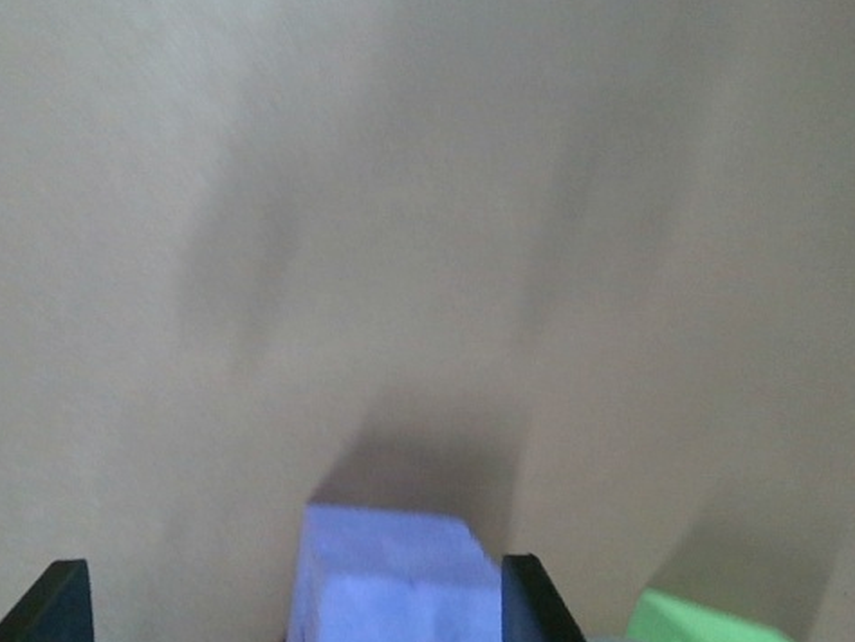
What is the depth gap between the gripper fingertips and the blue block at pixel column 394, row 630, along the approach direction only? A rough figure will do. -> In the gripper's forward direction, the gap from the tips to the blue block at pixel column 394, row 630 measures 3cm.
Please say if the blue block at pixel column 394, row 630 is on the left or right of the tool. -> Compared with the jaws, the blue block at pixel column 394, row 630 is off to the right.
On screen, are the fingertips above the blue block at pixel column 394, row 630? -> Yes.
